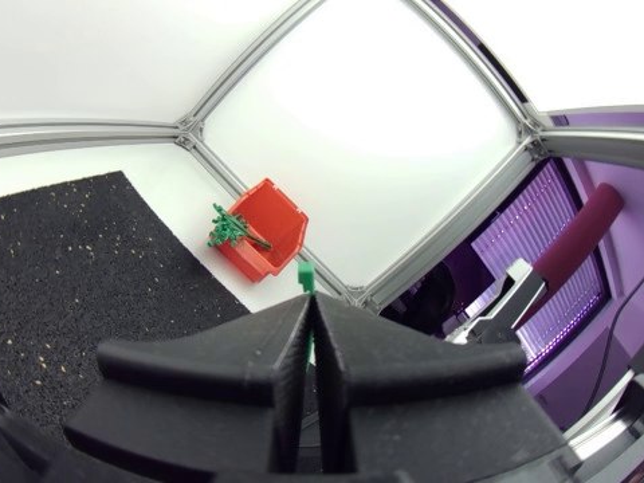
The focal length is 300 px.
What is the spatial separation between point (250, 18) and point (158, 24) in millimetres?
280

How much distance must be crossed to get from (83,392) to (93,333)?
0.069 meters

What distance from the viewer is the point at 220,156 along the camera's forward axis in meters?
0.810

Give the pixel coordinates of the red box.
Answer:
(266, 235)

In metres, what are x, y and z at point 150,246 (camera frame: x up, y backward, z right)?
(-0.011, -0.398, -0.251)

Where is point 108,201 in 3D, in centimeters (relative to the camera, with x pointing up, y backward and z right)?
(5.3, -37.0, -31.9)

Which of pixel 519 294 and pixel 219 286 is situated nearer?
pixel 519 294

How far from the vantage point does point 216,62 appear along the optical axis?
633mm

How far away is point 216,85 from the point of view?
2.349 feet

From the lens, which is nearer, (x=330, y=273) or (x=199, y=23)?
(x=199, y=23)

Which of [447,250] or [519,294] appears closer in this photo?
[519,294]

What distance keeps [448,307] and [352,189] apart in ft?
1.788

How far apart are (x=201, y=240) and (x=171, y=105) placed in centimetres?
37.6

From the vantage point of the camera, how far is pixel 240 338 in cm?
5.8

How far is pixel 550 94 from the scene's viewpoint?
526 millimetres

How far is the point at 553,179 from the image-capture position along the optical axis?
2.332 metres

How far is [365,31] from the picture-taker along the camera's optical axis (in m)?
0.677

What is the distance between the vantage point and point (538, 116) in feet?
2.085
